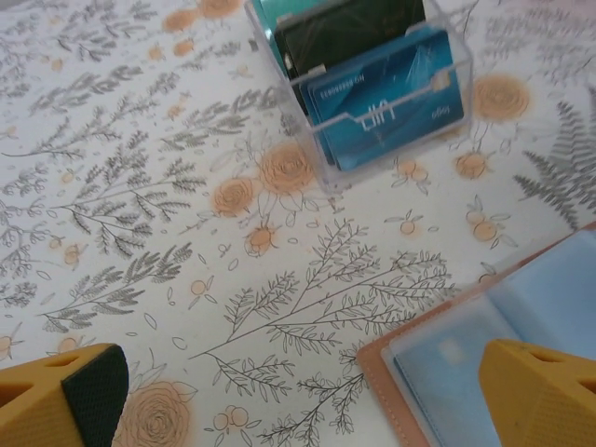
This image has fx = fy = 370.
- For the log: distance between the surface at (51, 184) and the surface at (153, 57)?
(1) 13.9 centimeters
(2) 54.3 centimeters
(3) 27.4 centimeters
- 1
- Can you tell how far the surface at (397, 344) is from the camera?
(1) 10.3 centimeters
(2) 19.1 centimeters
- 2
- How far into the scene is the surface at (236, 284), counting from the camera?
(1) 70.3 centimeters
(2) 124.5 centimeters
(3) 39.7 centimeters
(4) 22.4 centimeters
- 4
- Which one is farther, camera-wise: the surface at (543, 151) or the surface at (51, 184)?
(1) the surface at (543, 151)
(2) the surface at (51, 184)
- 2
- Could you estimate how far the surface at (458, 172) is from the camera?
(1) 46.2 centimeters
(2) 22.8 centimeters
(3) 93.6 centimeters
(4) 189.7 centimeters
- 2
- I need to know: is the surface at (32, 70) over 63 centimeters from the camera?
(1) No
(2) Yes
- 1
